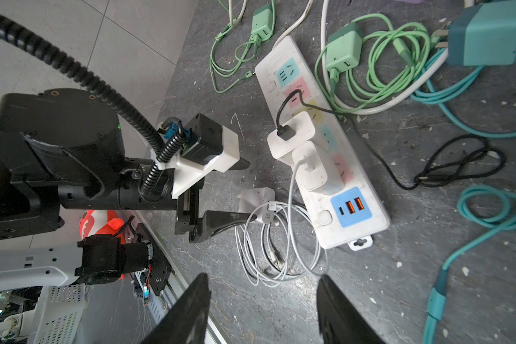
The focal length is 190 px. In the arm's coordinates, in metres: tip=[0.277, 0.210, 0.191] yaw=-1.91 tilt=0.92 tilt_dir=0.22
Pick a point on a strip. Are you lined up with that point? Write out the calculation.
Strip: pixel (342, 235)
Spot straight below the gripper: (345, 250)
Error right in the image ~ 0.007 m
Error up in the image ~ 0.017 m
Image right, in the arm's axes = (cos(yaw), sin(yaw)) = (cos(-1.91), sin(-1.91)) = (-0.333, -0.943)
Image up, in the arm's axes = (-sin(yaw), cos(yaw)) = (0.943, -0.333)
Move = error right * image right + error up * image up = 0.007 * (-0.333, -0.943) + 0.017 * (0.943, -0.333) = (0.014, -0.012) m
Target = tip + move = (0.277, 0.210) + (0.014, -0.012) = (0.291, 0.198) m
Length of the move = sqrt(0.014**2 + (-0.012)**2) = 0.018 m
Lined up (within 0.02 m)? 0.018 < 0.02, so yes
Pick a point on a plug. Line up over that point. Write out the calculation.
Plug: pixel (257, 198)
Spot straight below the gripper: (345, 250)
Error right in the image ~ -0.113 m
Error up in the image ~ 0.066 m
Image right, in the arm's axes = (cos(yaw), sin(yaw)) = (cos(-1.91), sin(-1.91)) = (-0.333, -0.943)
Image up, in the arm's axes = (-sin(yaw), cos(yaw)) = (0.943, -0.333)
Move = error right * image right + error up * image up = -0.113 * (-0.333, -0.943) + 0.066 * (0.943, -0.333) = (0.100, 0.085) m
Target = tip + move = (0.277, 0.210) + (0.100, 0.085) = (0.377, 0.295) m
Length of the move = sqrt(0.100**2 + 0.085**2) = 0.131 m
Lined up before moving (within 0.02 m)? 0.131 >= 0.02, so no
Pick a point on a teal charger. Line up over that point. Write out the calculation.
Teal charger: pixel (491, 36)
Spot straight below the gripper: (345, 250)
Error right in the image ~ 0.145 m
Error up in the image ~ 0.164 m
Image right, in the arm's axes = (cos(yaw), sin(yaw)) = (cos(-1.91), sin(-1.91)) = (-0.333, -0.943)
Image up, in the arm's axes = (-sin(yaw), cos(yaw)) = (0.943, -0.333)
Move = error right * image right + error up * image up = 0.145 * (-0.333, -0.943) + 0.164 * (0.943, -0.333) = (0.106, -0.191) m
Target = tip + move = (0.277, 0.210) + (0.106, -0.191) = (0.383, 0.019) m
Length of the move = sqrt(0.106**2 + (-0.191)**2) = 0.218 m
Lined up before moving (within 0.02 m)? 0.218 >= 0.02, so no
